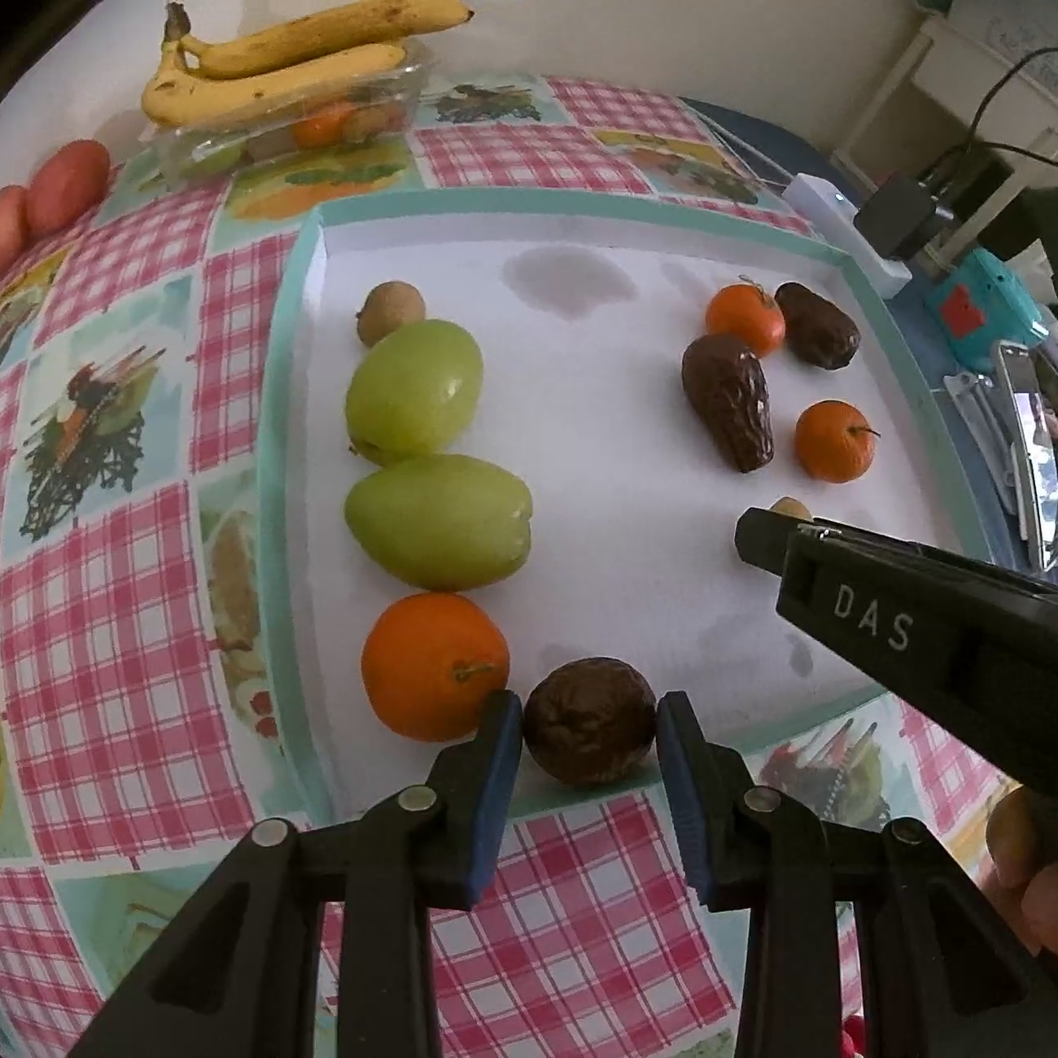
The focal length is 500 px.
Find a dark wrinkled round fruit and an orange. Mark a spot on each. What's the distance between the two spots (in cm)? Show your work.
Dark wrinkled round fruit: at (589, 719), depth ≈ 11.5 cm
Orange: at (435, 664), depth ≈ 11.7 cm
Offset across the image ≈ 3.9 cm
Depth offset = 11.7 − 11.5 = 0.2 cm
Straight-line distance = √(offset across the image² + depth offset²) = √(3.9² + 0.2²) = 3.9 cm
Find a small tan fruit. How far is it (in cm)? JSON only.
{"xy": [389, 312], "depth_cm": 14.8}
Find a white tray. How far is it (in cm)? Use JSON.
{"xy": [616, 243], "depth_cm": 21.1}
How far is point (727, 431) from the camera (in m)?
0.18
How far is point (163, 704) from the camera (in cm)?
11.9
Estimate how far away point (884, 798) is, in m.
0.17
